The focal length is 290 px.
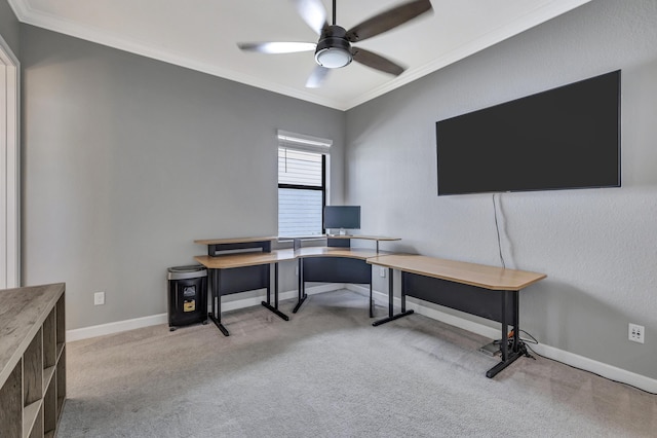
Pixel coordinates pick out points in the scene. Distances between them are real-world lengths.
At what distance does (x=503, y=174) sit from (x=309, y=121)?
2.62 meters

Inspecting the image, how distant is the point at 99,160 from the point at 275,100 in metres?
2.10

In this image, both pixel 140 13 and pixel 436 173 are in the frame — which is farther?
pixel 436 173

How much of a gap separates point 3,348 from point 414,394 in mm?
2056

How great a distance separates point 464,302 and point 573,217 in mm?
1141

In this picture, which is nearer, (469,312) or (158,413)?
(158,413)

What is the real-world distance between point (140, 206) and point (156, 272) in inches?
28.0

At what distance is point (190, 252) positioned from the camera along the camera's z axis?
3230 mm

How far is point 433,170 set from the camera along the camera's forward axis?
3.26 m

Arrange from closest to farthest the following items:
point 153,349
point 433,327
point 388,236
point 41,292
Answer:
1. point 41,292
2. point 153,349
3. point 433,327
4. point 388,236

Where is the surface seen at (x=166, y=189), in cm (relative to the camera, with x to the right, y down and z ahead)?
(-172, -31, 306)

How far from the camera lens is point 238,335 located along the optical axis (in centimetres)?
281

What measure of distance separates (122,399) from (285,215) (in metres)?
2.67

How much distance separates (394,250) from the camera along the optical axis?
12.3 feet

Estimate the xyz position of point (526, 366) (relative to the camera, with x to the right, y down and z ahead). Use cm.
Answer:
(156, 116, 228)

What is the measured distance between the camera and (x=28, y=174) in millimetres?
2447

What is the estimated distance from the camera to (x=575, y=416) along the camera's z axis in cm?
172

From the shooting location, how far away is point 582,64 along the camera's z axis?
7.24 ft

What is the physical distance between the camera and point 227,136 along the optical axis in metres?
3.45

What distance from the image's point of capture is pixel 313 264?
12.8ft

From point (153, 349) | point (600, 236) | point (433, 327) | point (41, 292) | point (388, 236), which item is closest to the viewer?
point (41, 292)

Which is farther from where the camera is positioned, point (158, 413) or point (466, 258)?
point (466, 258)

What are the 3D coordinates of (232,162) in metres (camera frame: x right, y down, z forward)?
(-1.16, -0.68, 3.49)
